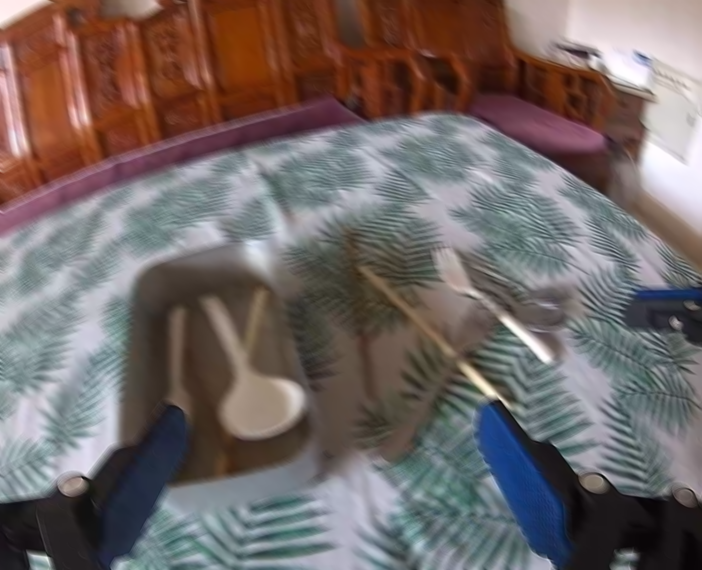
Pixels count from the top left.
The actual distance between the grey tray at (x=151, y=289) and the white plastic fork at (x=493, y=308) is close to 306 millimetres.
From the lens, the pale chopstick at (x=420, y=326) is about 312 millimetres away.
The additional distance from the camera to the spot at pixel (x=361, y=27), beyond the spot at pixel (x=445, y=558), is 989 millimetres.
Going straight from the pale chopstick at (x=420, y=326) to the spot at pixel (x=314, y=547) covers 194 millimetres.
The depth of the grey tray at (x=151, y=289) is 298 millimetres.
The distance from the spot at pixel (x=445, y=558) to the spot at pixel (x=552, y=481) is 153 millimetres.
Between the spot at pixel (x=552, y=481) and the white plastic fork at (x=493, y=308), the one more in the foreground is the spot at pixel (x=552, y=481).
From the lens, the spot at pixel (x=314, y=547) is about 183 millimetres away.
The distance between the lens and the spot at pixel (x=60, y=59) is 805 millimetres.
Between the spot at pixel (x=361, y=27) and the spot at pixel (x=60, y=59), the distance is 1089 millimetres.
